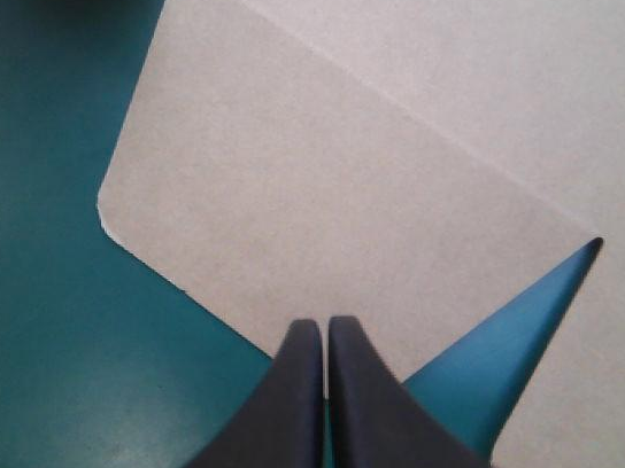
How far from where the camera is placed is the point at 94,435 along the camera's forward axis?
188 mm

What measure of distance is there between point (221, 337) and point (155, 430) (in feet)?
0.117

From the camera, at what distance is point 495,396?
0.612 ft

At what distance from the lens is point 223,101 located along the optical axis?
19.1cm

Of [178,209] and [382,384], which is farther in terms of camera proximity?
[178,209]

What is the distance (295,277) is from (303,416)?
10.8 centimetres

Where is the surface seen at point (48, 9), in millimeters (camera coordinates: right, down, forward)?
(-93, -79, 200)

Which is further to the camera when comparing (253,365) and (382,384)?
(253,365)

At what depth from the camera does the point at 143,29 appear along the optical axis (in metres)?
0.199

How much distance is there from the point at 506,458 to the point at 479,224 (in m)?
0.075

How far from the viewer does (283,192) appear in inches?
7.38

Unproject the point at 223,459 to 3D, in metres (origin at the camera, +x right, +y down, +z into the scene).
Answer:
(-0.011, 0.027, 0.071)

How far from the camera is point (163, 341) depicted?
0.190 meters

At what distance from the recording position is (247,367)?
0.189 metres

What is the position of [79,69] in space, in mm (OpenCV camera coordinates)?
(-81, -58, 198)

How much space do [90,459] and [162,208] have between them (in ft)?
0.274

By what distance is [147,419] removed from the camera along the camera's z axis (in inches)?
7.40

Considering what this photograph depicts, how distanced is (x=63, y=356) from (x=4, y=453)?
1.38 inches

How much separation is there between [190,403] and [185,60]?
0.114 meters

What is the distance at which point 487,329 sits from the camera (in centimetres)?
18.7
